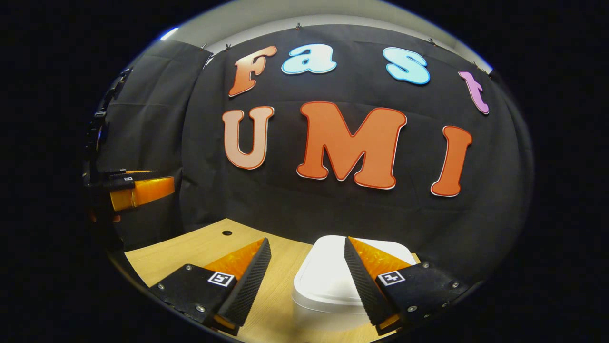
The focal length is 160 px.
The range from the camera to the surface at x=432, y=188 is 385 millimeters.
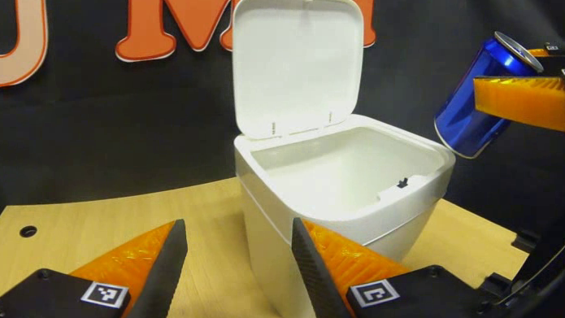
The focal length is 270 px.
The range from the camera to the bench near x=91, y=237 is 479 millimeters.
